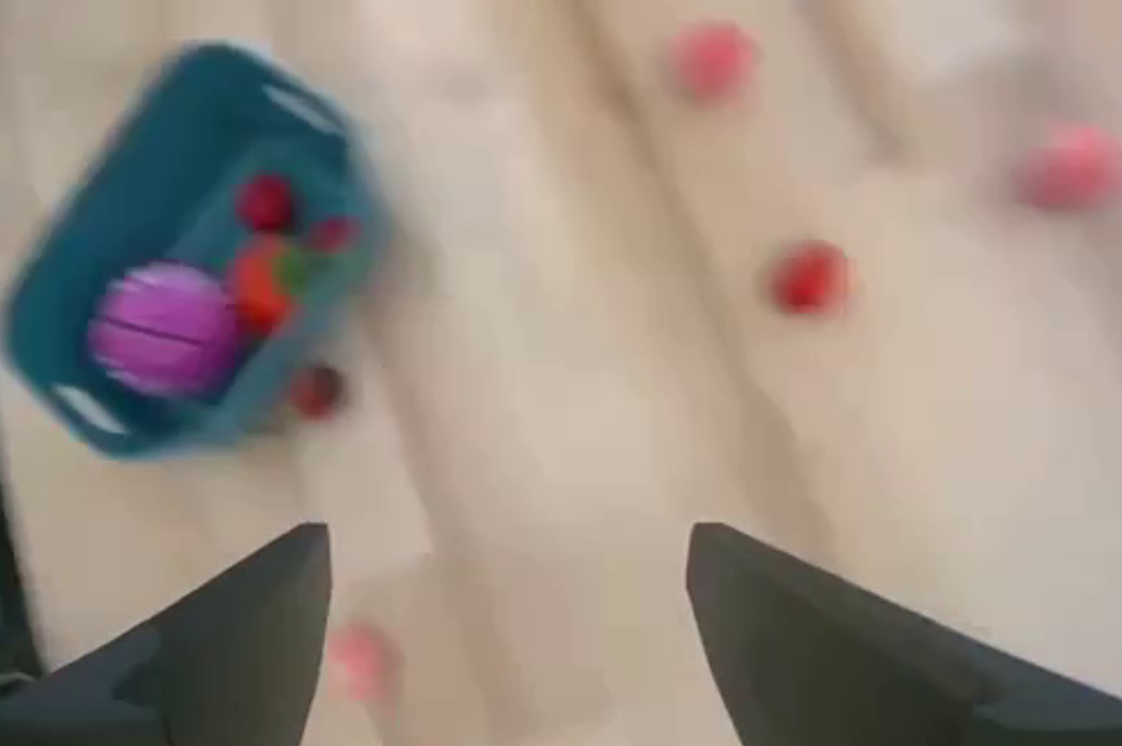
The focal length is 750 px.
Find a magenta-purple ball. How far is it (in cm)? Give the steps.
Location: (162, 332)
Endpoints: (103, 298), (233, 363)
Size in pixels = sqrt((233 - 103)^2 + (363 - 298)^2) = 145 px
Real size: about 5.6 cm
Depth = focal length * real size / size in pixels = 750 * 5.6 / 145 = 29.0 cm
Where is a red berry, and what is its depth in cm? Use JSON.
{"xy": [812, 275], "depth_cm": 26.7}
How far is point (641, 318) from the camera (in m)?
0.29
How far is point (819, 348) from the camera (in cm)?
27.8
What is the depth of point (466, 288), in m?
0.31
